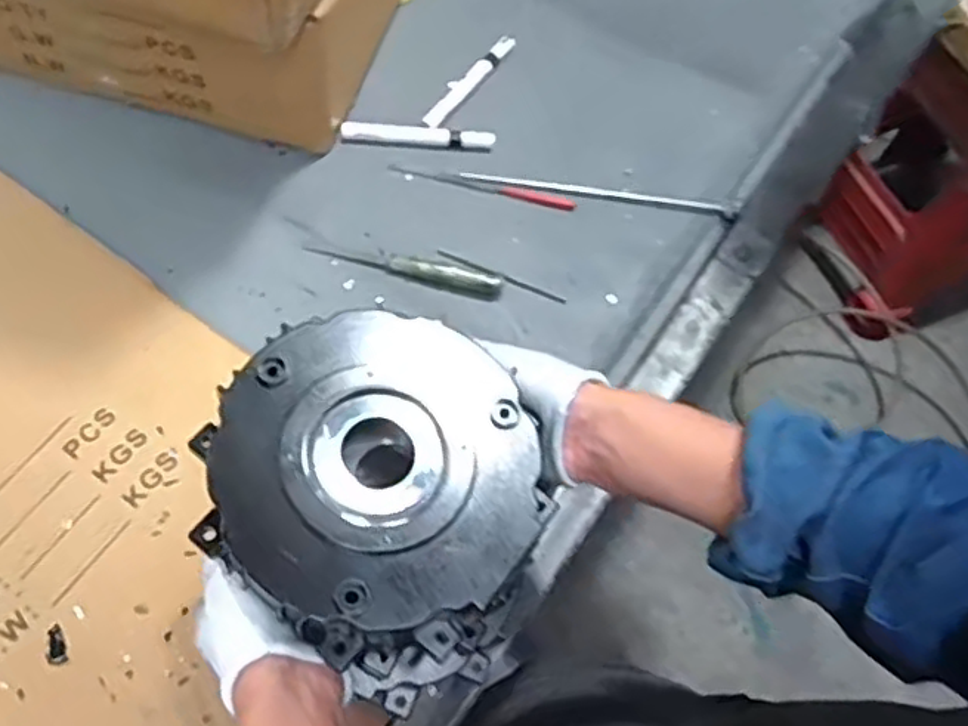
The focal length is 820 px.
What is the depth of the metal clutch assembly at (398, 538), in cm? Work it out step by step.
Opposite edges: (224, 387), (504, 644)
Actual span ~ 20.0 cm
Apparent span = sqrt((504 - 224)**2 + (644 - 387)**2) = 380 px
Distance from the camera = focal length * actual span / apparent span = 820 * 20.0 / 380 = 43.2 cm
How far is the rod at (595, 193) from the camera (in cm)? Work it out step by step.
Opposite edges: (456, 174), (735, 214)
Actual span ~ 26.2 cm
Apparent span = sqrt((735 - 456)**2 + (214 - 174)**2) = 282 px
Distance from the camera = focal length * actual span / apparent span = 820 * 26.2 / 282 = 76.2 cm
